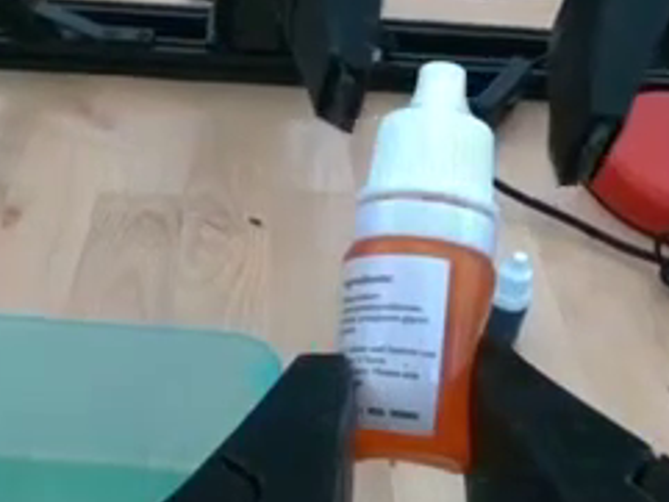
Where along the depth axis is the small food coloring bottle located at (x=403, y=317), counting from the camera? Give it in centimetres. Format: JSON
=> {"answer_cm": 9.6}
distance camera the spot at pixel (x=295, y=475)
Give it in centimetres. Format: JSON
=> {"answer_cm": 7.1}
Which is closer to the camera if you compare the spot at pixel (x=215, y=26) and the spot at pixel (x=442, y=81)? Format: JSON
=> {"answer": "spot at pixel (x=442, y=81)"}
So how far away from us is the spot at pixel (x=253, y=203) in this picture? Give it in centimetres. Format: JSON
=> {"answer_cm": 48.0}
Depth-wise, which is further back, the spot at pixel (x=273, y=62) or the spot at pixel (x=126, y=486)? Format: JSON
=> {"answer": "spot at pixel (x=273, y=62)"}
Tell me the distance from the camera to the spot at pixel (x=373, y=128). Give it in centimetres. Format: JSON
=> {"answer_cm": 55.0}
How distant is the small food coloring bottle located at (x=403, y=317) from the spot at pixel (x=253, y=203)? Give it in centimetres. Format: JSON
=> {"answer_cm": 38.8}
